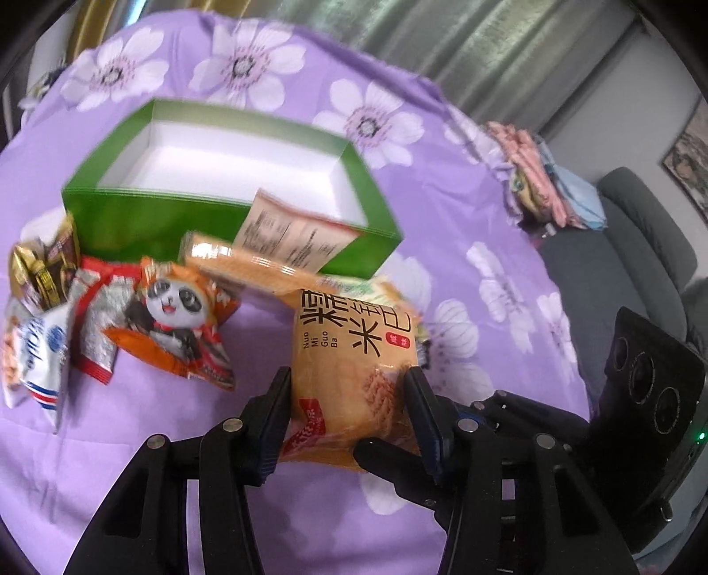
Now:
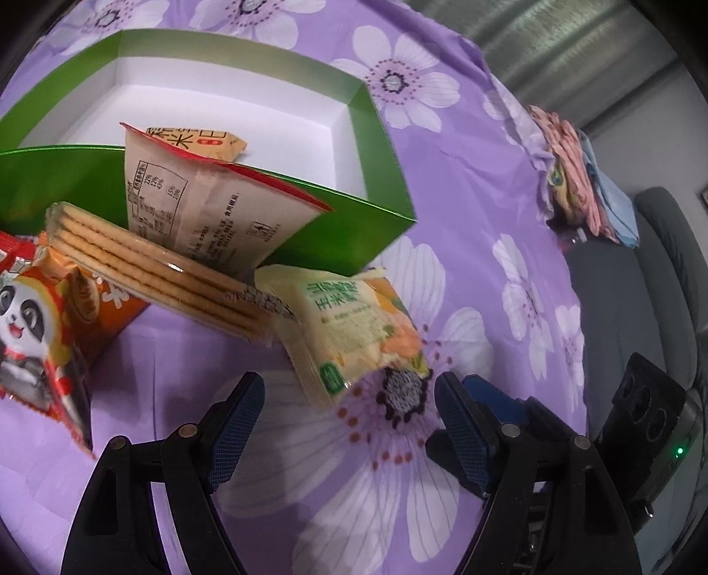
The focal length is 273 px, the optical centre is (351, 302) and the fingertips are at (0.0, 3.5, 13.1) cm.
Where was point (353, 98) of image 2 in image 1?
[343, 153]
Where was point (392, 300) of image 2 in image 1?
[397, 294]
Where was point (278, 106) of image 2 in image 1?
[285, 162]
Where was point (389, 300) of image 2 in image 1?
[395, 295]
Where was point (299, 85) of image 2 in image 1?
[298, 145]
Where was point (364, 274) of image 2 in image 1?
[374, 279]
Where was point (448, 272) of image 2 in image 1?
[432, 275]
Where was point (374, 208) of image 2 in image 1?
[372, 234]
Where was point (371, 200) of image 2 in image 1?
[370, 228]
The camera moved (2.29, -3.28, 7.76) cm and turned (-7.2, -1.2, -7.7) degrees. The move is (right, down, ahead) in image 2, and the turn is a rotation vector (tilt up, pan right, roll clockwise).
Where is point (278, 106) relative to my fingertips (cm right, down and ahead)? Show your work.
Same point in image 1: (285, 162)
Lens distortion: too large to triangulate
Estimated depth ≈ 21.7 cm
Right of the camera ≈ -7.4 cm
Down from the camera ≈ -19.8 cm
From the fingertips = (right, down, depth) - fingertips = (-7.4, -19.8, 21.7) - (0.0, 3.5, 13.1) = (-7.4, -23.3, 8.6) cm
Between the fingers? no
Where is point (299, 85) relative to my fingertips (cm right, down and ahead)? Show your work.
Same point in image 1: (298, 145)
Lens distortion: too large to triangulate
Estimated depth ≈ 19.8 cm
Right of the camera ≈ -5.0 cm
Down from the camera ≈ -20.9 cm
From the fingertips = (right, down, depth) - fingertips = (-5.0, -20.9, 19.8) - (0.0, 3.5, 13.1) = (-5.0, -24.4, 6.7) cm
Between the fingers? no
